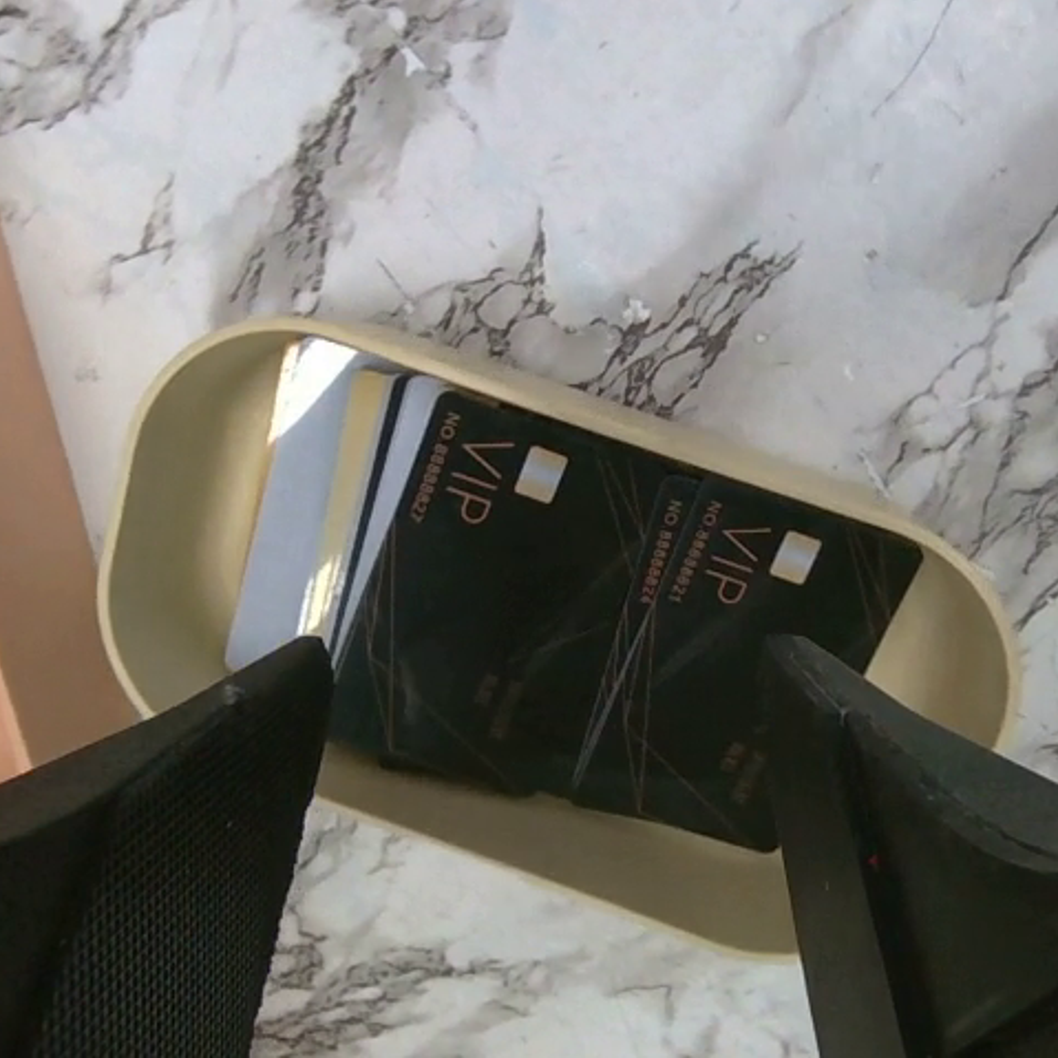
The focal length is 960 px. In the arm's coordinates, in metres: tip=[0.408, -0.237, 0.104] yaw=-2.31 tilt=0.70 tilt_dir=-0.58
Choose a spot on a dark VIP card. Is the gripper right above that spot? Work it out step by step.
Dark VIP card: at (520, 517)
Going straight down, the gripper lands at: (592, 568)
Gap right in the image ≈ -0.016 m
Gap up in the image ≈ 0.011 m
Image right, in the arm's axes = (cos(yaw), sin(yaw)) = (cos(-2.31), sin(-2.31)) = (-0.674, -0.739)
Image up, in the arm's axes = (-sin(yaw), cos(yaw)) = (0.739, -0.674)
Move = gap right × image right + gap up × image up = -0.016 × (-0.674, -0.739) + 0.011 × (0.739, -0.674) = (0.019, 0.004) m
Goal = tip + move = (0.408, -0.237) + (0.019, 0.004) = (0.427, -0.233) m
Distance to move = √(0.019² + 0.004²) = 0.019 m
Lined up (within 0.02 m)? 0.019 < 0.02, so yes
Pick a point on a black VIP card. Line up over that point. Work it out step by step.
Black VIP card: at (778, 570)
Going straight down, the gripper lands at: (592, 568)
Gap right in the image ≈ 0.042 m
Gap up in the image ≈ -0.001 m
Image right, in the arm's axes = (cos(yaw), sin(yaw)) = (cos(-2.31), sin(-2.31)) = (-0.674, -0.739)
Image up, in the arm's axes = (-sin(yaw), cos(yaw)) = (0.739, -0.674)
Move = gap right × image right + gap up × image up = 0.042 × (-0.674, -0.739) + (-0.001) × (0.739, -0.674) = (-0.029, -0.030) m
Goal = tip + move = (0.408, -0.237) + (-0.029, -0.030) = (0.379, -0.267) m
Distance to move = √((-0.029)² + (-0.030)²) = 0.042 m
Lined up to begin with (within 0.02 m)? 0.042 ≥ 0.02, so no
